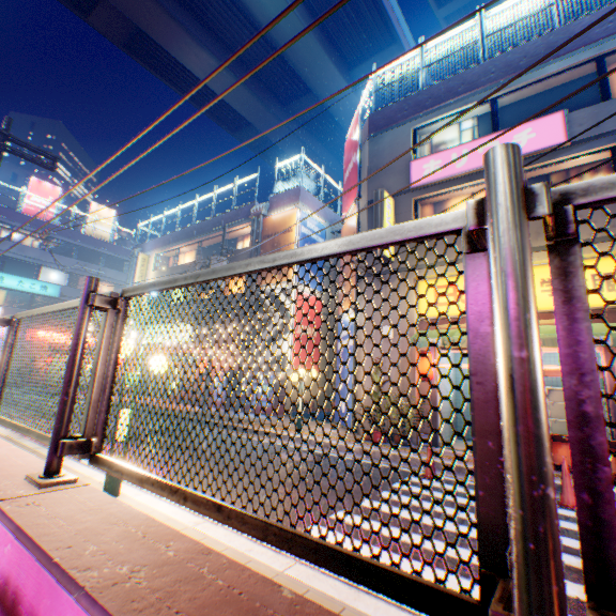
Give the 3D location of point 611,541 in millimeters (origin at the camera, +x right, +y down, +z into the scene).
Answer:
(668, 515, 778)

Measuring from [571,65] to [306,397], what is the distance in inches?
659

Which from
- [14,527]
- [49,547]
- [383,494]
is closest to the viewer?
[49,547]

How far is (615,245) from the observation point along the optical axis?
880cm

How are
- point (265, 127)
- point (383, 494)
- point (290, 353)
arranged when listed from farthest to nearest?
point (265, 127) → point (290, 353) → point (383, 494)

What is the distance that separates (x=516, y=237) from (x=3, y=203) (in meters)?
94.8

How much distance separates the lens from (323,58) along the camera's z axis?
24.1 metres

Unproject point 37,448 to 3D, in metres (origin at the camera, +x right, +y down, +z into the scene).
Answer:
(-5.69, 2.95, 7.18)

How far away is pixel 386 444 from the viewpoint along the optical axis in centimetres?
1046

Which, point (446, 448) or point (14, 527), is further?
point (446, 448)

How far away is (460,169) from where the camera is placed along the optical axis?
37.5ft

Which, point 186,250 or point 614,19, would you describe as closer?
point 614,19

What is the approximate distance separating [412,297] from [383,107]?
841 centimetres

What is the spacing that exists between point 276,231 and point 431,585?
19.8 meters

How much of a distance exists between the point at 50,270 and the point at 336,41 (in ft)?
110

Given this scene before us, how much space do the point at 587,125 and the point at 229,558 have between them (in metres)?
13.2

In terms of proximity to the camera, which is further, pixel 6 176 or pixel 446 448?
pixel 6 176

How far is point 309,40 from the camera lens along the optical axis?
2285cm

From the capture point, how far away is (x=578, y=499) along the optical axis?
0.82m

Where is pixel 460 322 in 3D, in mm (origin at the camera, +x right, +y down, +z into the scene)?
(4911, 456, 11132)

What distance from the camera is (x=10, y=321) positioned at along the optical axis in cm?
385

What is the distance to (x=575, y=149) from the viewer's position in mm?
9710

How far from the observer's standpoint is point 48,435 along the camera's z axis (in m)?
2.67
